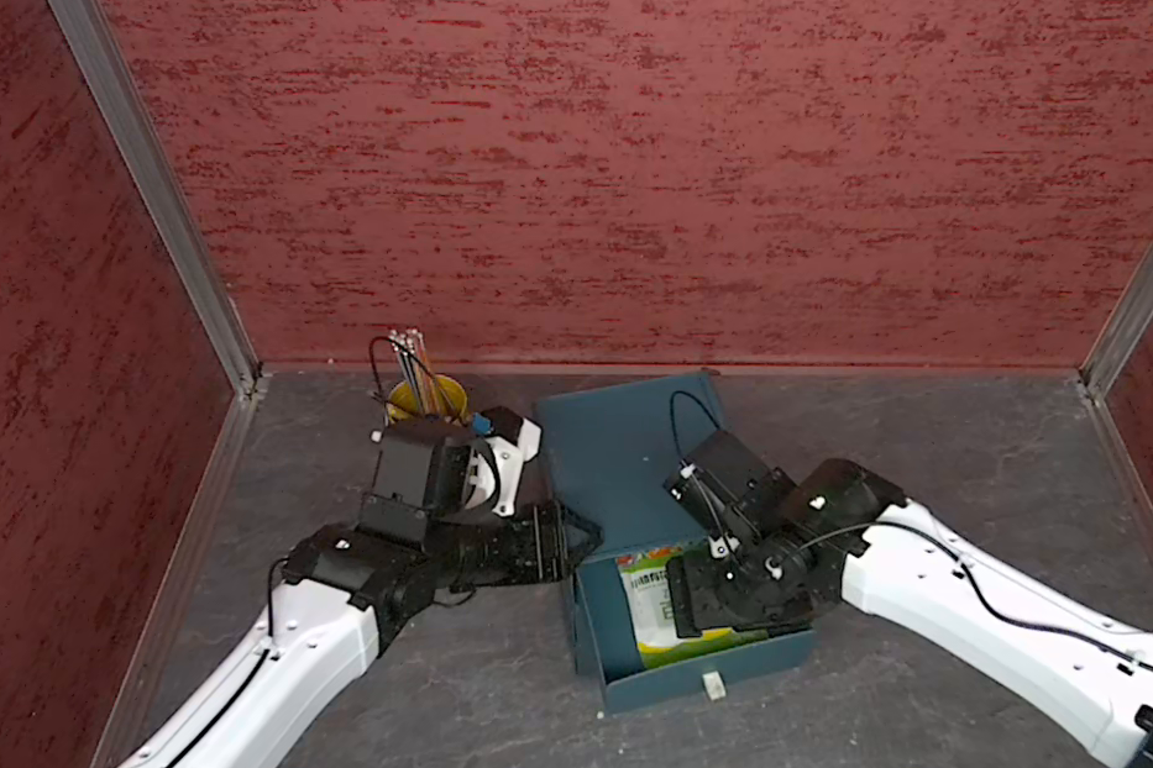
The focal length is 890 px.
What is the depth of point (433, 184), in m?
1.036
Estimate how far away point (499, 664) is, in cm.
96.3
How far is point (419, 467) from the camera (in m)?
0.616
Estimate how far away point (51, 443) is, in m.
0.865
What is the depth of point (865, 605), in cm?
55.3
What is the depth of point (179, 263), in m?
1.095
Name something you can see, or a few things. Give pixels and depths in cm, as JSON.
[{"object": "yellow pencil cup", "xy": [441, 394], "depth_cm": 107.9}]
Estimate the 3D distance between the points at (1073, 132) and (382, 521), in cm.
86.2
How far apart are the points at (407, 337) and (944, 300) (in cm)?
69.3
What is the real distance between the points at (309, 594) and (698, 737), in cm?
48.7
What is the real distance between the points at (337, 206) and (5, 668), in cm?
59.6
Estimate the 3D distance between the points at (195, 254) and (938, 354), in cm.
98.5
